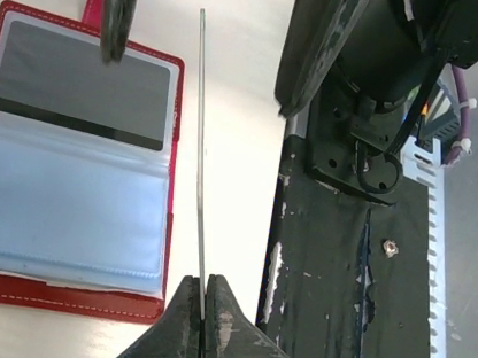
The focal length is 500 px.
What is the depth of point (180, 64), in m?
0.295
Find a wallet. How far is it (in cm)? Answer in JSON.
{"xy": [55, 227], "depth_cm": 22.3}
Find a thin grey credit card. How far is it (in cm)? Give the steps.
Pixel: (90, 96)
Endpoints: (0, 63), (169, 107)
Size in pixels = √((169 - 0)² + (107 - 63)²) = 175 px
Actual size ≈ 8.7 cm
Distance from the camera = focal length · actual size / size in pixels = 500 · 8.7 / 175 = 24.9 cm
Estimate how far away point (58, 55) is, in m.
0.254
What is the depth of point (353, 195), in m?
0.319
